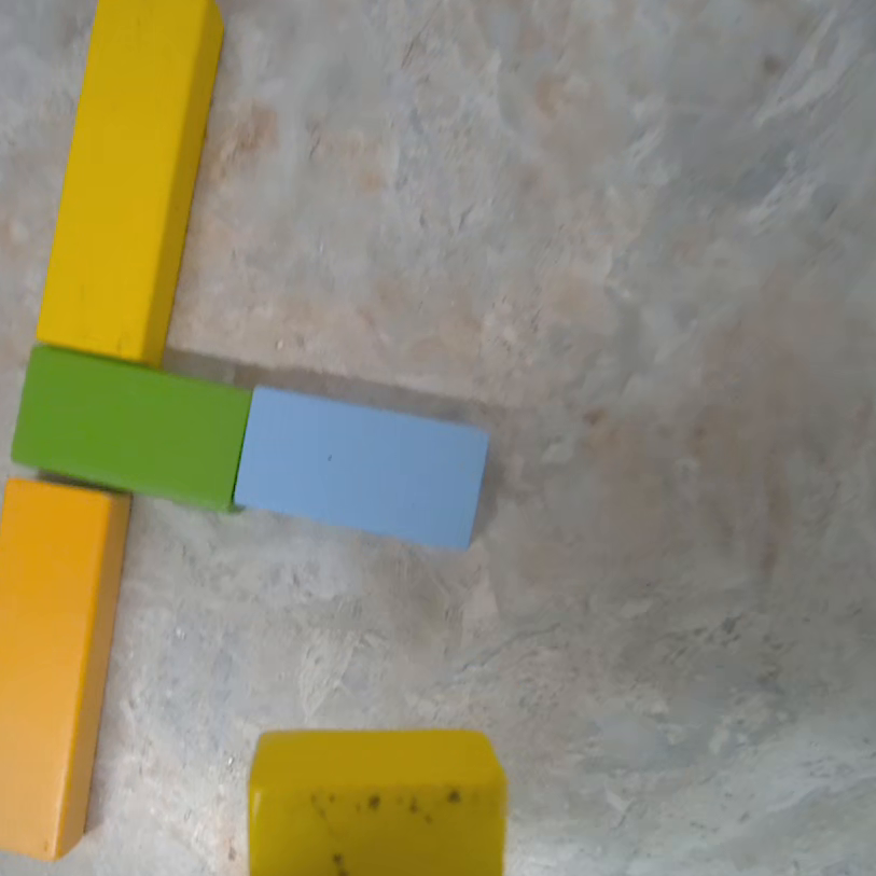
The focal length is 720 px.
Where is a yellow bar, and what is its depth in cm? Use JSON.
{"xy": [155, 41], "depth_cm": 19.1}
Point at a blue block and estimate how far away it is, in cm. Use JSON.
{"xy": [335, 462], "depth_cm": 18.4}
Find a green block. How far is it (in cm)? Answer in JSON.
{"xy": [127, 427], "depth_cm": 19.1}
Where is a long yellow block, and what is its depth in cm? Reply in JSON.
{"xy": [378, 808], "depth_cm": 8.0}
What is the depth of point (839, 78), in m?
0.187
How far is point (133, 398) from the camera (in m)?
0.191
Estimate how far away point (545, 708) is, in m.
0.192
